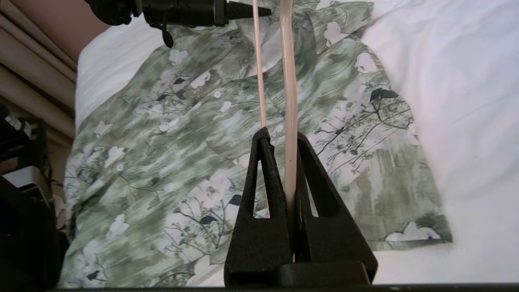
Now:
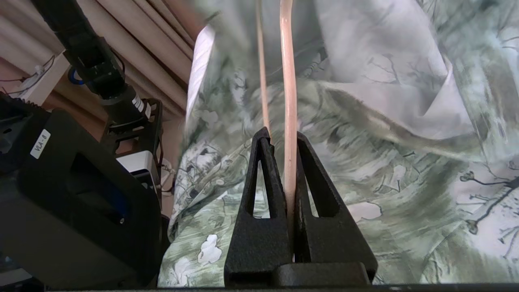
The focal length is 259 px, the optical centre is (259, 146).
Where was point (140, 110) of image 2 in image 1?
[17, 128]
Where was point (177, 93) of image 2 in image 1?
[61, 120]
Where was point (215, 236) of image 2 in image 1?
[122, 215]
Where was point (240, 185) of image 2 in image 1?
[138, 166]
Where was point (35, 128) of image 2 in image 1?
out of view
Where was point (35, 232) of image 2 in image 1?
out of view
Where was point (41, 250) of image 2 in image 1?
out of view
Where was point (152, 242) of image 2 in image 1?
[50, 251]
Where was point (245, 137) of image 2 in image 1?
[140, 130]
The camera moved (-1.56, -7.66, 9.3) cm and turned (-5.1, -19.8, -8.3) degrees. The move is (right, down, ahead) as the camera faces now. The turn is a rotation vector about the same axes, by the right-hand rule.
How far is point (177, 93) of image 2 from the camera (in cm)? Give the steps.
Match in image 1: (61, 120)
Lens distortion: small
With the camera's turn undone = (61, 120) rotated by (5.1, 19.8, 8.3) degrees = (181, 84)
Parallax in y = 84 − 93 = -9 px, too small to triangulate
Depth by eye ≈ 163.1 cm
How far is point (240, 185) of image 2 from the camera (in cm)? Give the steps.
Match in image 1: (138, 166)
Lens distortion: small
With the camera's turn undone = (138, 166) rotated by (5.1, 19.8, 8.3) degrees = (235, 132)
Parallax in y = 132 − 185 = -53 px
Pixels from centre = 132 − 146 = -14 px
Depth = (focal length × move down − pixels from centre × move ahead) / parallax = (259 × (-7.66) − (-14) × 9.3) / (-53) = (-1983.94 − (-130.2)) / (-53) = -1853.74 / (-53) = 35.0 cm
